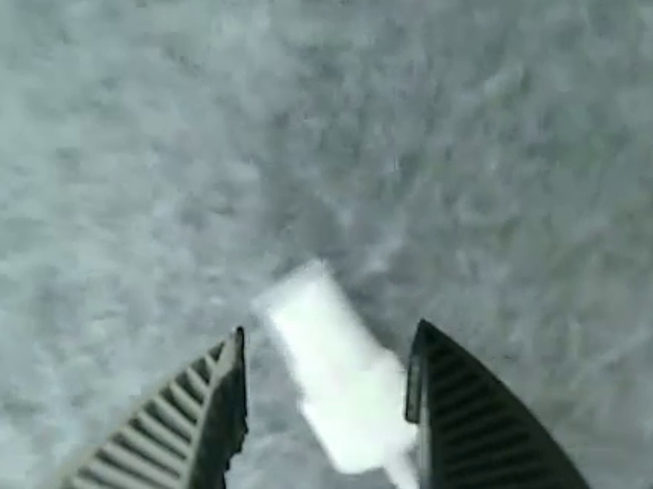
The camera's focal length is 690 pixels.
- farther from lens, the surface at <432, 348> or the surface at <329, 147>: The surface at <329, 147>.
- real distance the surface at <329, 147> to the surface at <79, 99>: 4.9 centimetres.
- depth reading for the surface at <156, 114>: 13.5 centimetres.
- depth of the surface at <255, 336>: 14.3 centimetres.
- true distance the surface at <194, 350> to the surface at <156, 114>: 4.9 centimetres.
